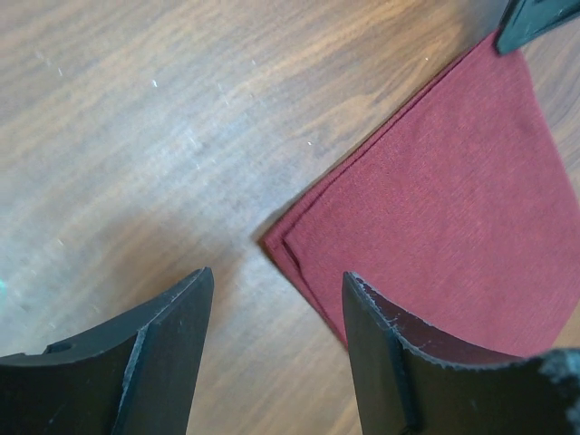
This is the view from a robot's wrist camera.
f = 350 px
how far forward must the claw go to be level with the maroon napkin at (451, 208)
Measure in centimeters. About 10.7 centimeters
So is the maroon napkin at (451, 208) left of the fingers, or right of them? Right
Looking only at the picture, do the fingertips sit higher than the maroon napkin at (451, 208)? No
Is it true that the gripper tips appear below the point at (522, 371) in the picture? No
